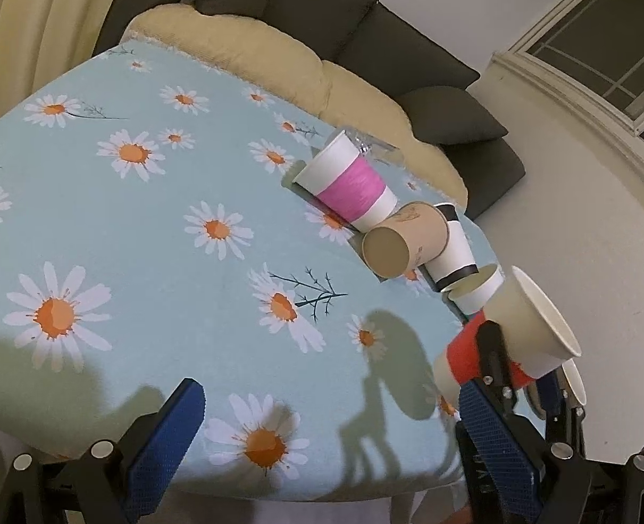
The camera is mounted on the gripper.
Q: Checking: how far is the black-banded cup at (455,250) from my camera right now?
(A) 108 mm
(B) 353 mm
(C) 195 mm
(D) 639 mm
A: B
Q: distance camera the brown cup at (404,247)
(A) 1273 mm
(B) 604 mm
(C) 287 mm
(D) 2681 mm
A: C
Q: Is the surface at (334,240) more in the foreground than the surface at (577,468)?
(A) No
(B) Yes
A: A
Q: Work out whether the surface at (247,53) or the pink-banded cup at (351,186) is the more distant one.
(A) the surface at (247,53)
(B) the pink-banded cup at (351,186)
A: A
